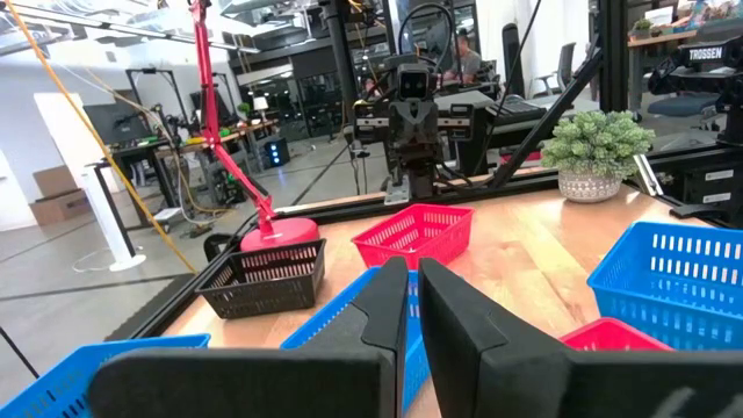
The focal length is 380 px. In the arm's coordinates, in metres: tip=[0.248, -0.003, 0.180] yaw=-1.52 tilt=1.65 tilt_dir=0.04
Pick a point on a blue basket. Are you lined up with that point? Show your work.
Blue basket: at (52, 398)
Where the gripper would land if lowered vertically: below the image
Gap right in the image ≈ -0.339 m
Gap up in the image ≈ 0.180 m
Image right, in the arm's axes = (cos(yaw), sin(yaw)) = (cos(-1.52), sin(-1.52)) = (0.051, -0.999)
Image up, in the arm's axes = (-sin(yaw), cos(yaw)) = (0.999, 0.051)
Move = gap right * image right + gap up * image up = -0.339 * (0.051, -0.999) + 0.180 * (0.999, 0.051) = (0.163, 0.348) m
Goal = tip + move = (0.248, -0.003) + (0.163, 0.348) = (0.411, 0.345) m
Length of the move = sqrt(0.163^2 + 0.348^2) = 0.384 m
Lined up (within 0.02 m)? 0.384 >= 0.02, so no
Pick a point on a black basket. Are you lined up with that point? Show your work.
Black basket: at (264, 282)
Where the gripper would land if lowered vertically: below the image
Gap right in the image ≈ -0.175 m
Gap up in the image ≈ 0.318 m
Image right, in the arm's axes = (cos(yaw), sin(yaw)) = (cos(-1.52), sin(-1.52)) = (0.051, -0.999)
Image up, in the arm's axes = (-sin(yaw), cos(yaw)) = (0.999, 0.051)
Move = gap right * image right + gap up * image up = -0.175 * (0.051, -0.999) + 0.318 * (0.999, 0.051) = (0.309, 0.191) m
Goal = tip + move = (0.248, -0.003) + (0.309, 0.191) = (0.557, 0.188) m
Length of the move = sqrt(0.309^2 + 0.191^2) = 0.363 m
Lined up (within 0.02 m)? 0.363 >= 0.02, so no
